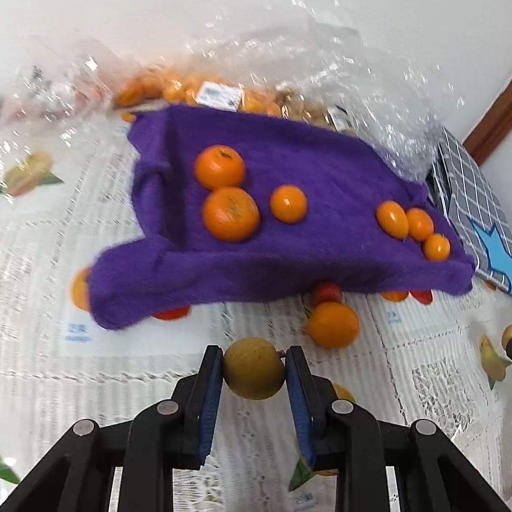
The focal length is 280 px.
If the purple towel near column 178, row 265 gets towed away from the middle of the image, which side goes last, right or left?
right
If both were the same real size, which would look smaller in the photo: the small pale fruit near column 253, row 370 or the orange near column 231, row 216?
the orange
